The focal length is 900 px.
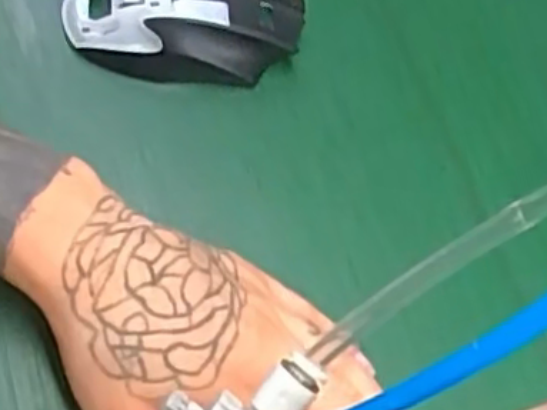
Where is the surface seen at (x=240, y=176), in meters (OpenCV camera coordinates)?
(-0.017, -0.015, 0.462)

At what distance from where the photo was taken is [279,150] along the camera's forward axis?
45.5 centimetres

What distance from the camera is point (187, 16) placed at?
1.363 ft

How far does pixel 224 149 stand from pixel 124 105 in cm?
5.5

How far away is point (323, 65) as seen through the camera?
0.451m

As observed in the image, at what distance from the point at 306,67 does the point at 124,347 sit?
184mm

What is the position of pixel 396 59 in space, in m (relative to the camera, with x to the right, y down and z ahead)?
(0.061, -0.074, 0.462)

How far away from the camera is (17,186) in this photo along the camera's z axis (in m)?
0.331

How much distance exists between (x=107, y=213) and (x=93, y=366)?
5.6cm

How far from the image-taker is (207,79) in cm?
43.4

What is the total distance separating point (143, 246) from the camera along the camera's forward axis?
34.2 cm

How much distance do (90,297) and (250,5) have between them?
0.582ft

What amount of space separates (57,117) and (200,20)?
89 millimetres

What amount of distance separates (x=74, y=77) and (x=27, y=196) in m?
0.116

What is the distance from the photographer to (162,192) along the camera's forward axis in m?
0.466

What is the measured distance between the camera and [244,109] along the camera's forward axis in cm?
44.3

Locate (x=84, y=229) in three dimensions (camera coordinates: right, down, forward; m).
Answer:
(-0.070, 0.009, 0.333)

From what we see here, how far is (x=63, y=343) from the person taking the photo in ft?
1.089
